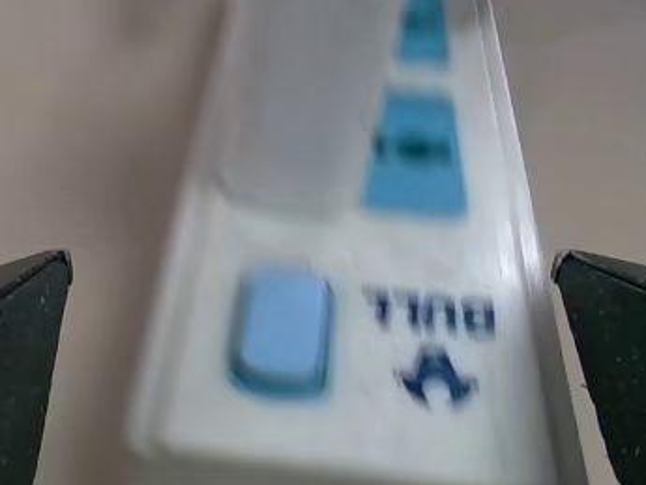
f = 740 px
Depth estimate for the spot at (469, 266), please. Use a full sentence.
The range from the camera to the spot at (469, 266) is 4 in.
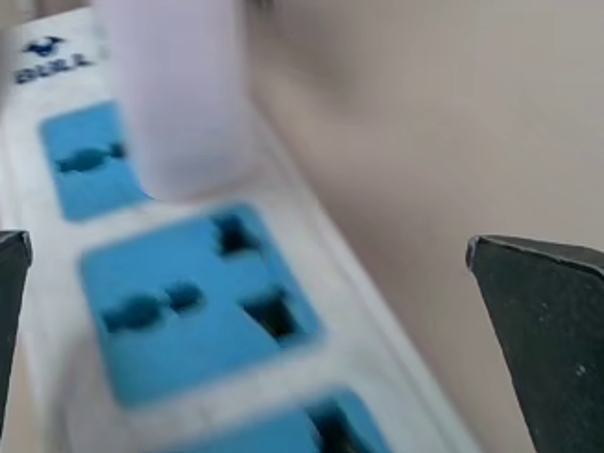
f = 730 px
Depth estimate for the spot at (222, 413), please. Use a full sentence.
The range from the camera to the spot at (222, 413) is 5 in.
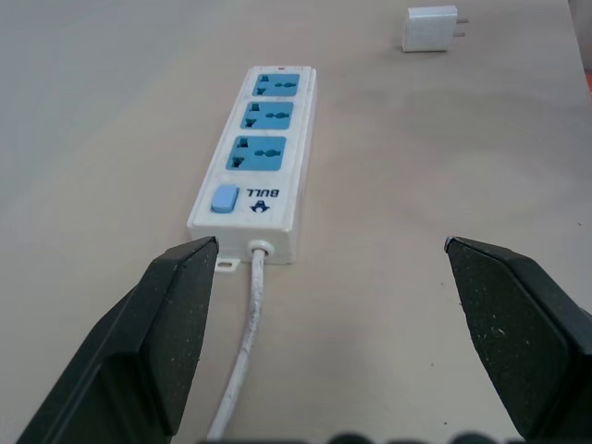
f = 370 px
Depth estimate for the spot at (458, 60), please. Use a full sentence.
The range from the camera to the spot at (458, 60) is 14 in.
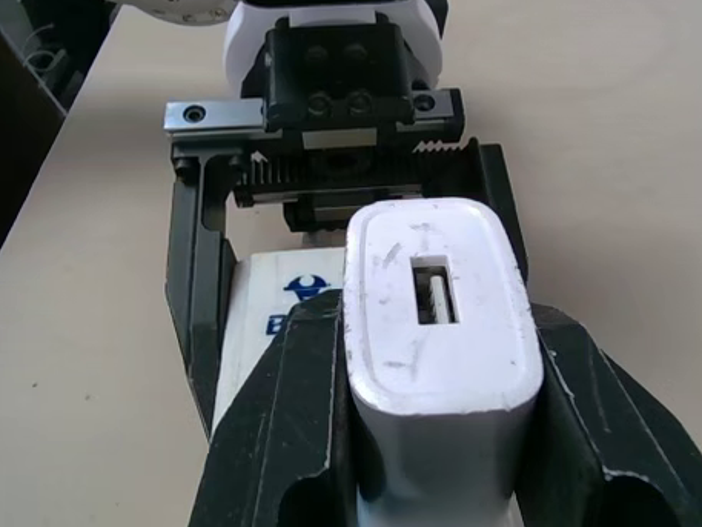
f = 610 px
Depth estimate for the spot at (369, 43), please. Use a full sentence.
The range from the camera to the spot at (369, 43) is 6 in.
